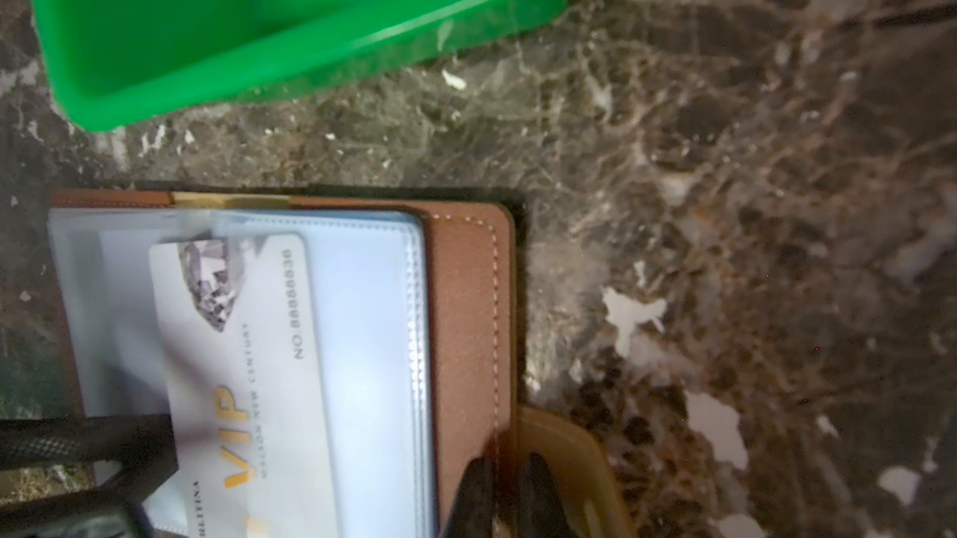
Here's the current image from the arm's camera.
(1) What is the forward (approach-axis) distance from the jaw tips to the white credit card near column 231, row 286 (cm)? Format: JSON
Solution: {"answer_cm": 3.1}
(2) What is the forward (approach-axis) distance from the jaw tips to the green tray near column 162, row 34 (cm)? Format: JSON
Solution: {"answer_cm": 3.5}
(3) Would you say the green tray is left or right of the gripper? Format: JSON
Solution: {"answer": "left"}
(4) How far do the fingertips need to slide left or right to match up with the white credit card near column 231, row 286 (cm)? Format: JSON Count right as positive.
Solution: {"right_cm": -6.7}
